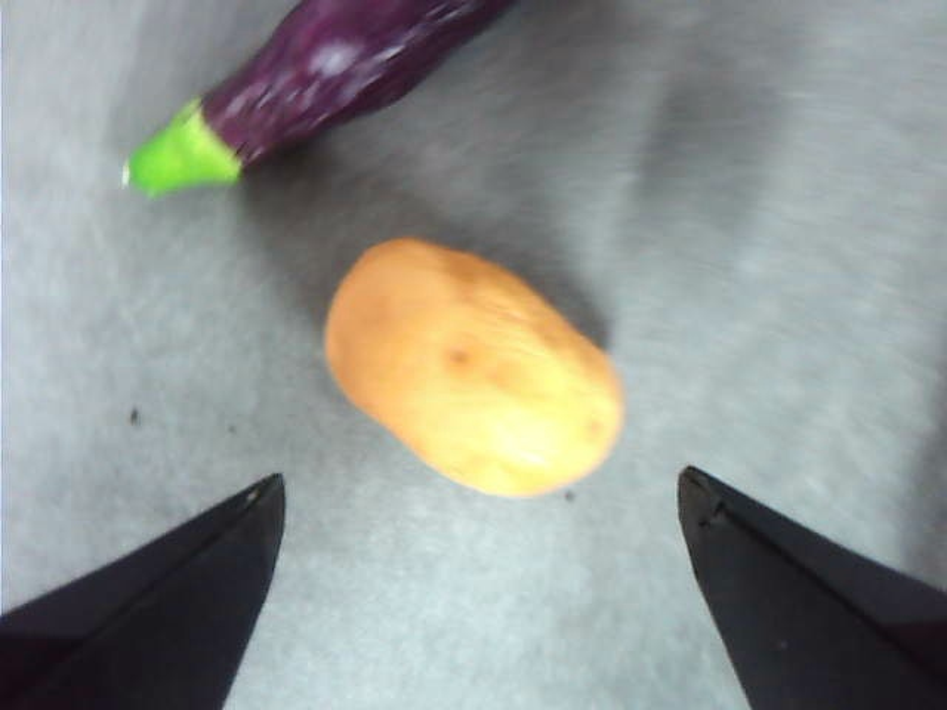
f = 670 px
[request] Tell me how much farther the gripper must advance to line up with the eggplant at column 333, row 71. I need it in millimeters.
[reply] That'd be 75 mm.
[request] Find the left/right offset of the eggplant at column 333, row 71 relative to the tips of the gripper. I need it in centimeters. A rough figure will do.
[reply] 4 cm left, approximately.
